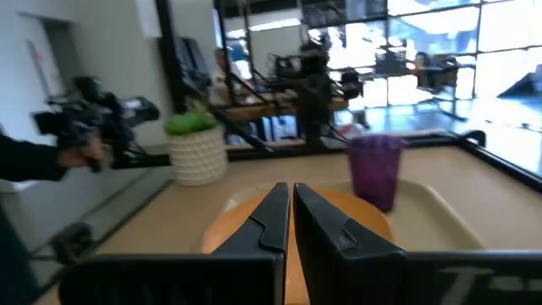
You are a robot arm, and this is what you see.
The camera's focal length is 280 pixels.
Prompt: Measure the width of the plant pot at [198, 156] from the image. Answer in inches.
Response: 5.2

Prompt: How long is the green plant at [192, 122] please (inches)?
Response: 4.7

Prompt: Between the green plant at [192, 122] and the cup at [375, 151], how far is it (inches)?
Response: 16.6

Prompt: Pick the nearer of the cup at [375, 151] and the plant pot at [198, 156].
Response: cup

